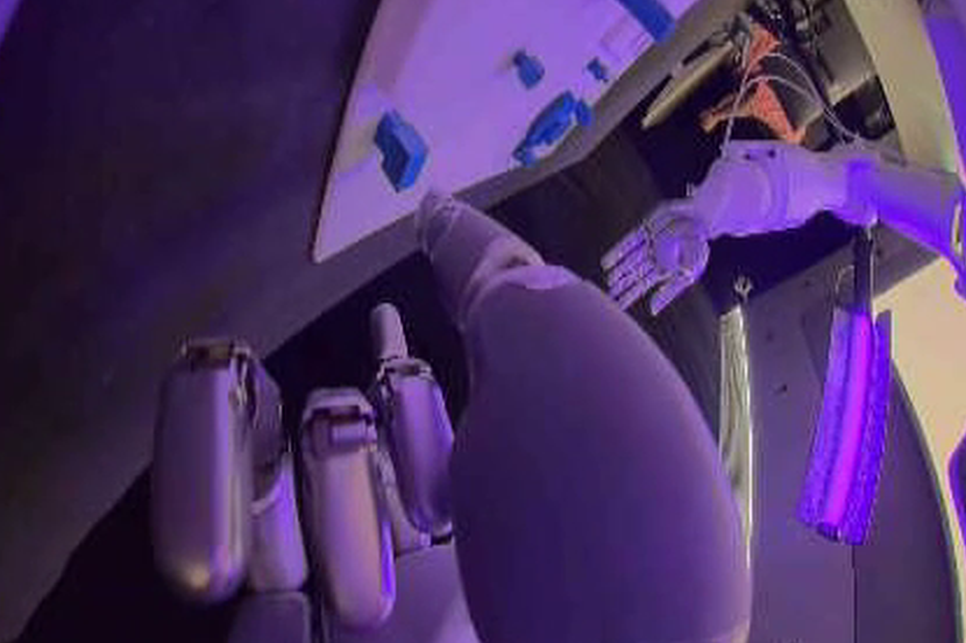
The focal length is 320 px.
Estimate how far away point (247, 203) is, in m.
0.108
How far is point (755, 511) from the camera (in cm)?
129.5
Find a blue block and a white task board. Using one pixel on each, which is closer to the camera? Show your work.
Blue block: pixel (401, 150), depth ≈ 13.1 cm
White task board: pixel (452, 3), depth ≈ 8.3 cm
Comparison: 8.3 < 13.1
Closer: white task board
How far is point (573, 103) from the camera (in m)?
0.269
